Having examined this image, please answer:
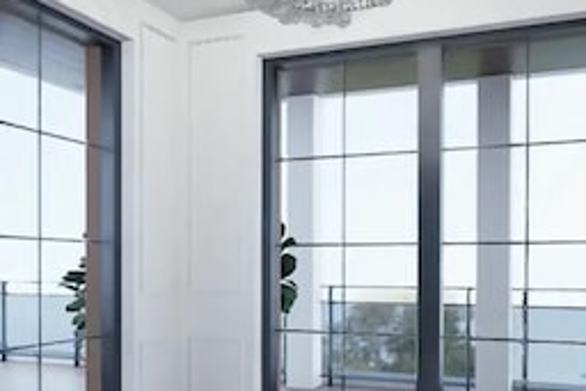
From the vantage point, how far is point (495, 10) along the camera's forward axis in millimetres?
4181

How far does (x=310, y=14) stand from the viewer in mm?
2110

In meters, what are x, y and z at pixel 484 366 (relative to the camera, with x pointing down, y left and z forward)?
(1.10, -1.21, 4.60)

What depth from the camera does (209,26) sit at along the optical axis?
189 inches

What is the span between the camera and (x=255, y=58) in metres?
4.67

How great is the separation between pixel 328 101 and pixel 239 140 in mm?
663

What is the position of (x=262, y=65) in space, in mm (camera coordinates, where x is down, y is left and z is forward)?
(-828, 214, 4726)

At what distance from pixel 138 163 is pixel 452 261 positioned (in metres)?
2.00

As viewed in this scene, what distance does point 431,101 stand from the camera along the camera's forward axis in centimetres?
441

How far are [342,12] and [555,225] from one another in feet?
8.67

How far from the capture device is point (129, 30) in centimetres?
432

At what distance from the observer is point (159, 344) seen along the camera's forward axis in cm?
447

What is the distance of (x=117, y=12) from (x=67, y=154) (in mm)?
874

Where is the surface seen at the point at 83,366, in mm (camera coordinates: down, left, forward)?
(1114, 1360, 4475)

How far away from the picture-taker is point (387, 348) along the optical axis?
4.57 m

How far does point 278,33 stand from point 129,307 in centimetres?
194

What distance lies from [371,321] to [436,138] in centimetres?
121

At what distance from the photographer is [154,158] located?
451 cm
